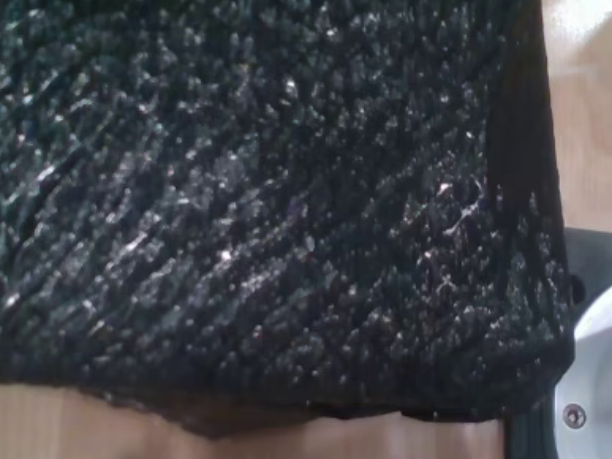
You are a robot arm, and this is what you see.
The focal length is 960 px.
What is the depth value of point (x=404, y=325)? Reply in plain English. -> In camera coordinates, point (x=404, y=325) has a depth of 24.2 centimeters.
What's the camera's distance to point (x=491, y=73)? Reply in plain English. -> Point (x=491, y=73) has a depth from the camera of 27.9 centimeters.
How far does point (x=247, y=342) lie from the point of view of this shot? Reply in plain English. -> The camera is separated from point (x=247, y=342) by 23.3 centimeters.
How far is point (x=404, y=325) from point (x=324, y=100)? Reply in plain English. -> The Euclidean distance from point (x=404, y=325) to point (x=324, y=100) measures 6.4 centimeters.
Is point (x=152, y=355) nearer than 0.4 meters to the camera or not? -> Yes.
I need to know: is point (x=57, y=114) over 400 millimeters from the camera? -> No.
